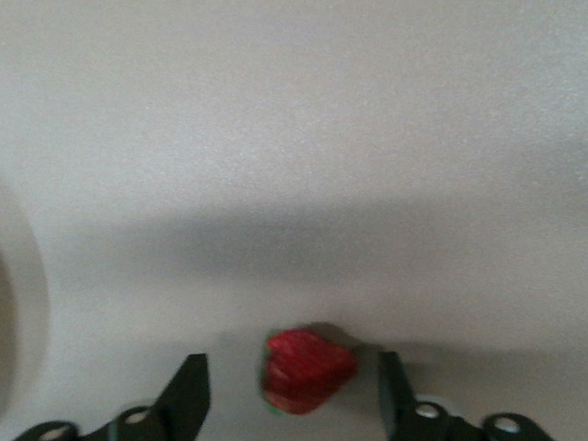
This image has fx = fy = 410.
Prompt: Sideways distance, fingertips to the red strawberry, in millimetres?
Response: right 7 mm

